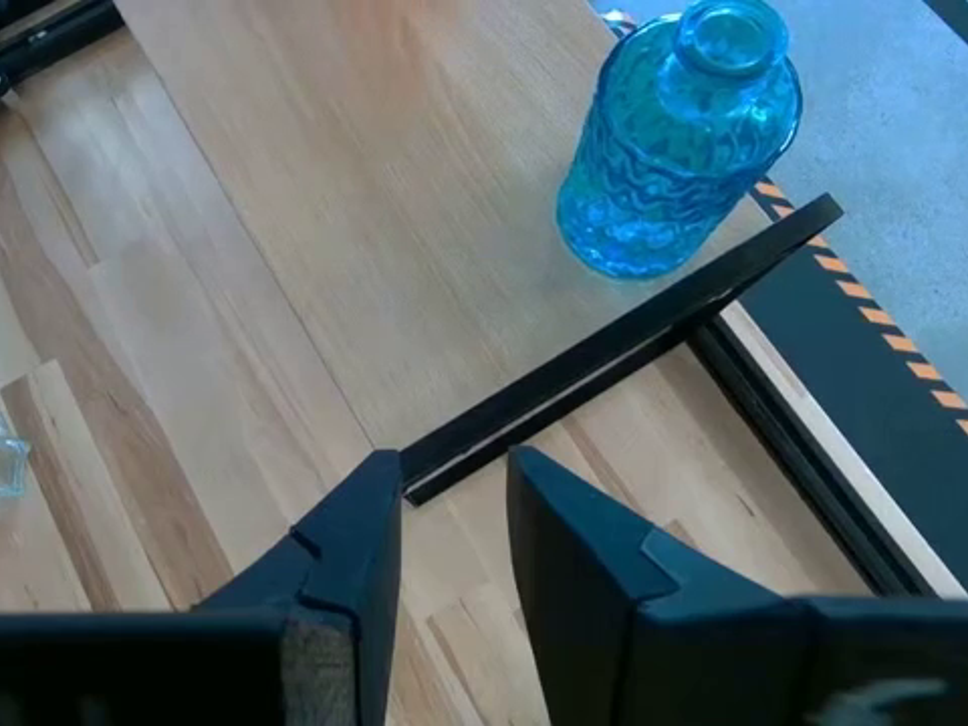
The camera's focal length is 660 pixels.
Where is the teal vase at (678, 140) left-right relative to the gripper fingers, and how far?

Right 7.6 centimeters

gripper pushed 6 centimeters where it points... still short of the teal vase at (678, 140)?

Yes

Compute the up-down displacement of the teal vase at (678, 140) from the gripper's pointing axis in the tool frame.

Up 5.0 centimeters

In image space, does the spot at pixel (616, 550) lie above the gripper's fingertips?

No

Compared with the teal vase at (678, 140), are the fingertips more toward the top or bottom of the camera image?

Bottom

